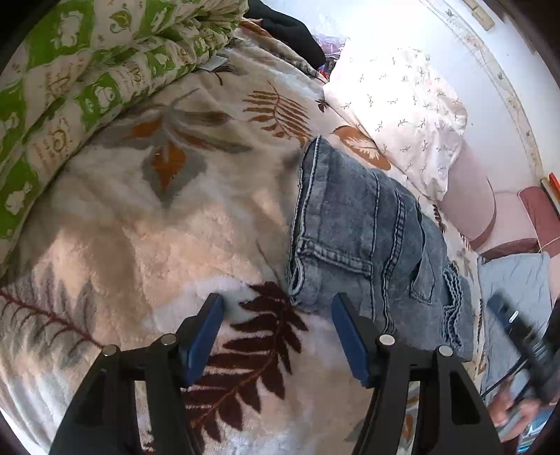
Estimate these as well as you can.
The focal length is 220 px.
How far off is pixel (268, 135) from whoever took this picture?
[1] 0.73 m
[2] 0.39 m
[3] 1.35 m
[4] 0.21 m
4
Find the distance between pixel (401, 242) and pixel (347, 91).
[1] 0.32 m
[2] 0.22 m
1
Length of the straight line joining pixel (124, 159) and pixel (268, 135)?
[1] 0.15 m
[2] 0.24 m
1
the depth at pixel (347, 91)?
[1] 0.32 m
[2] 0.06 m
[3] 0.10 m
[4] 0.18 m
1
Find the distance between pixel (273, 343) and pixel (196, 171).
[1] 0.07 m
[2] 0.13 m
2
